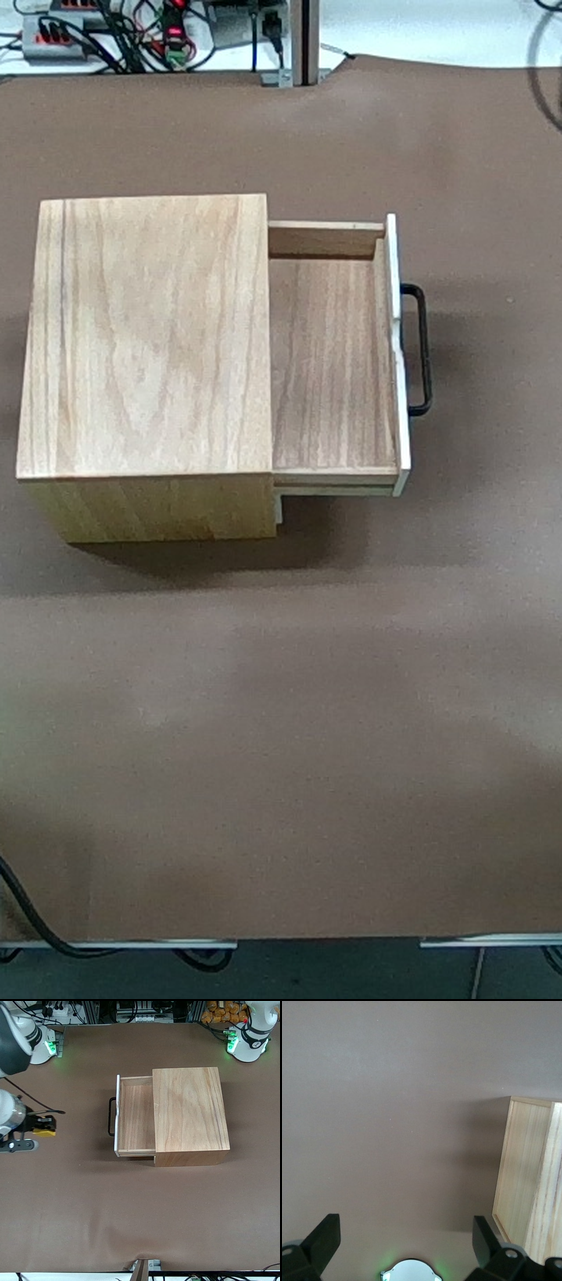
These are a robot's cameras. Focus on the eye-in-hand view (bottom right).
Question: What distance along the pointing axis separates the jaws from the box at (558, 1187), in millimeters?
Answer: approx. 246mm

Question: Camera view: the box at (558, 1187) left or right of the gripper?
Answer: right

